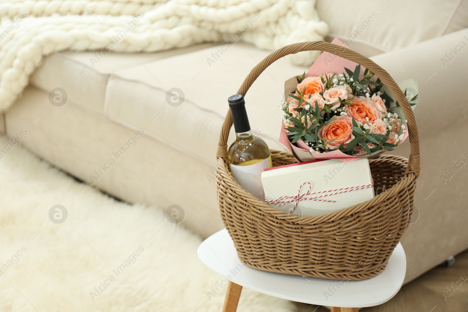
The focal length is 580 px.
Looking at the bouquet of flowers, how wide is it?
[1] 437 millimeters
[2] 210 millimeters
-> [2]
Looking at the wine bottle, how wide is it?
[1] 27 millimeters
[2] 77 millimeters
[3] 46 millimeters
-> [2]
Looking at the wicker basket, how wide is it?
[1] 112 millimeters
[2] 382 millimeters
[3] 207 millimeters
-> [2]
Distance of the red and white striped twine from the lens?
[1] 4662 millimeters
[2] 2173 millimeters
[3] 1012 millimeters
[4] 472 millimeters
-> [3]
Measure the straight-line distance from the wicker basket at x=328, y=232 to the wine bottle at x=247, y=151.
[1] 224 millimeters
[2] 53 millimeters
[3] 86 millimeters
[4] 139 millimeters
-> [1]
